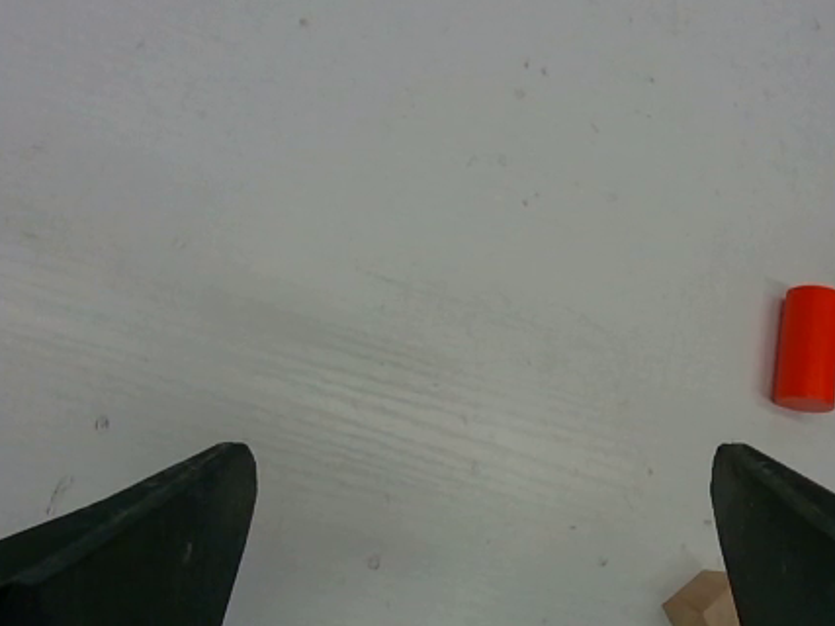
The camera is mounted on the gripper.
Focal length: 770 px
Q1. Would nudging the small cube located at [703, 613] a little to the left in the camera's view make the gap between the small cube located at [703, 613] and the gripper smaller or larger?
A: smaller
B: larger
A1. A

Q2. To move the small cube located at [703, 613] to the centre of the picture, should it be slid right or left?
A: left
B: right
A2. A

